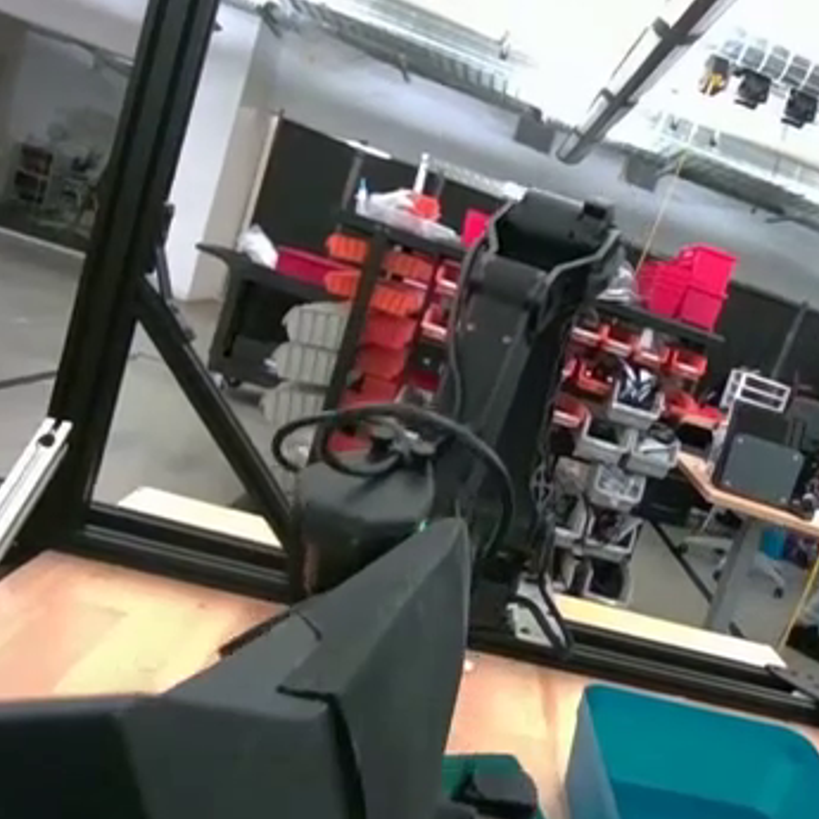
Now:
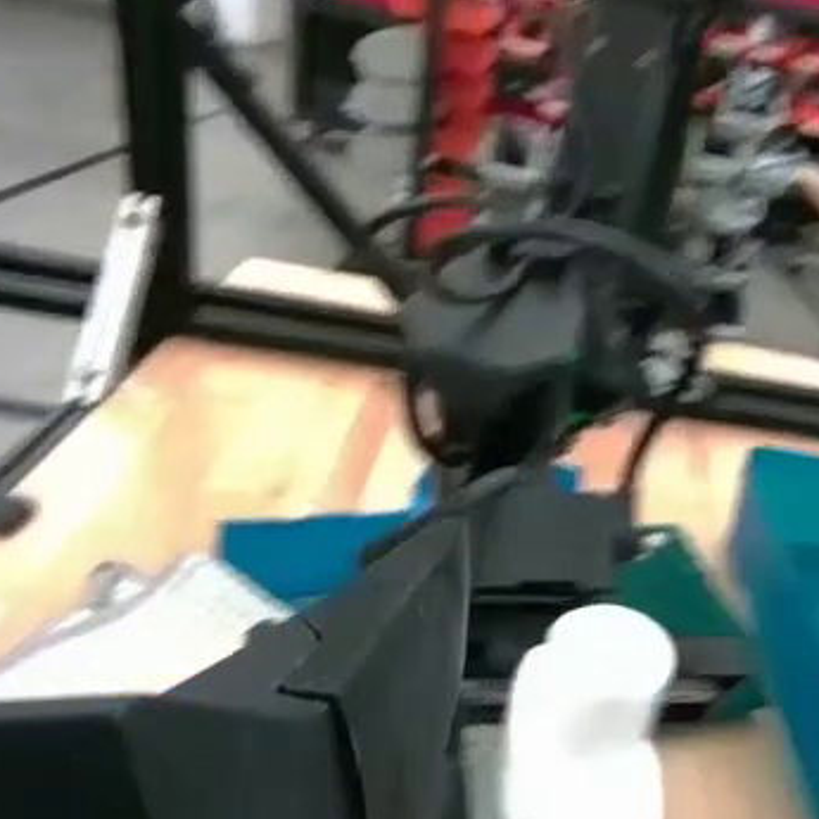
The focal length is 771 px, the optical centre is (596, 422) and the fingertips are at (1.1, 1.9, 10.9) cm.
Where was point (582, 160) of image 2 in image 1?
[453, 402]
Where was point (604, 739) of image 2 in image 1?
out of view
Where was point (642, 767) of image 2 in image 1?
out of view
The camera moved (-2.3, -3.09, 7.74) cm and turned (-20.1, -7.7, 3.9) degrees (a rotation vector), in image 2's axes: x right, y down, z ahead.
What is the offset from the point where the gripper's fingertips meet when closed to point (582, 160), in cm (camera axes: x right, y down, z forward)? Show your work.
In image 1: (453, 402)
Lens distortion: small
With the camera's turn undone = (453, 402) rotated by (20.1, 7.7, -3.9) degrees = (542, 127)
Disparity in x = 542 - 582 = -40 px
Pixels from centre = 542 - 596 = -54 px
Depth = (focal length · move right - pixels from centre · move ahead) / disparity = (771 · (-2.3) - (-54) · 7.74) / (-40) = (-1773.3 - (-417.96)) / (-40) = -1355.34 / (-40) = 33.9 cm
Right of the camera = (x - centre x) · depth / focal length = (582 - 596) · 33.9 / 771 = -0.6 cm
Down from the camera = (y - centre y) · depth / focal length = (160 - 422) · 33.9 / 771 = -11.5 cm
Offset = (right, down, depth) - fingertips = (-0.6, -11.5, 33.9) - (1.1, 1.9, 10.9) = (-1.7, -13.4, 23.0) cm
Between the fingers? no
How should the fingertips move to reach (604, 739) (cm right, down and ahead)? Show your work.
In image 1: out of view, so can't triangulate
Depth ≈ 16.4 cm
Right of the camera = (x - centre x) · depth / focal length = (604 - 596) · 16.4 / 771 = 0.2 cm
Down from the camera = (y - centre y) · depth / focal length = (739 - 422) · 16.4 / 771 = 6.7 cm
Offset = (right, down, depth) - fingertips = (0.2, 6.7, 16.4) - (1.1, 1.9, 10.9) = (-0.9, 4.8, 5.5) cm
Between the fingers? no
